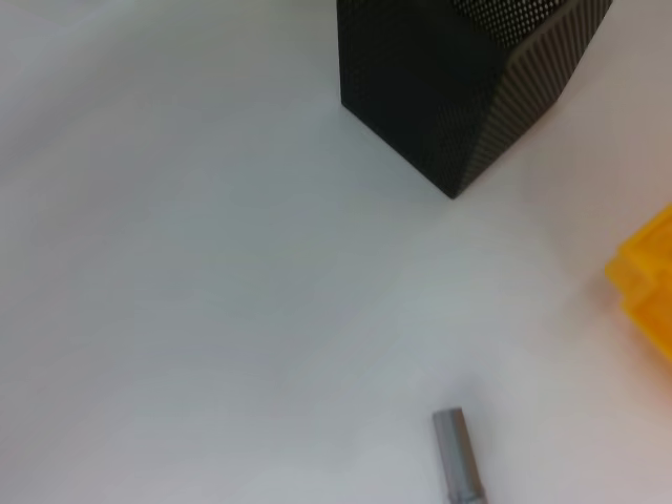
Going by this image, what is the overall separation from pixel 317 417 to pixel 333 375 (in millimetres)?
18

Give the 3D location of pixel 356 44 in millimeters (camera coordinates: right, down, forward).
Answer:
(5, -79, 240)

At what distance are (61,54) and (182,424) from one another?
191 millimetres

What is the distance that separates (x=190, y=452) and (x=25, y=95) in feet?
0.616

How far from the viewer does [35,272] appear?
278 mm

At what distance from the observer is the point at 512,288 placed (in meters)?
0.268

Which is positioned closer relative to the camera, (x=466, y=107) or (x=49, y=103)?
(x=466, y=107)

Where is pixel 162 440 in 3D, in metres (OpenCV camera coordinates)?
(-0.072, 0.074, 0.254)

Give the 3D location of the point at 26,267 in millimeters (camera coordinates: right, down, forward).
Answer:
(-138, 6, 279)

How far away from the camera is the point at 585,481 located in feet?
0.799

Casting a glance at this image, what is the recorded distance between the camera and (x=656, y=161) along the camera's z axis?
11.18 inches

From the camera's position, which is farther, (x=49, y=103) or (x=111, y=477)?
(x=49, y=103)

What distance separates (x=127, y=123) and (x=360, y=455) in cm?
18.4

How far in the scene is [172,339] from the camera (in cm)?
26.7

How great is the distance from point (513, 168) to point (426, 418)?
117 millimetres

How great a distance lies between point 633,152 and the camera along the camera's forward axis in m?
0.286

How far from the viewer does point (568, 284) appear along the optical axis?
26.8 cm

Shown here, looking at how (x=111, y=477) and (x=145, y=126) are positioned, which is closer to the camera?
(x=111, y=477)

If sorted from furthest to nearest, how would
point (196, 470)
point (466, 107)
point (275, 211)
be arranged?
1. point (275, 211)
2. point (196, 470)
3. point (466, 107)

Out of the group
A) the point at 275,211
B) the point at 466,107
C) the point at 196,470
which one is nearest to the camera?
the point at 466,107

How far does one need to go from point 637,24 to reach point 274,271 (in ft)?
0.686

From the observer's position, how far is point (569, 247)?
27.3cm

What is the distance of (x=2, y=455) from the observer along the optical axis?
255mm
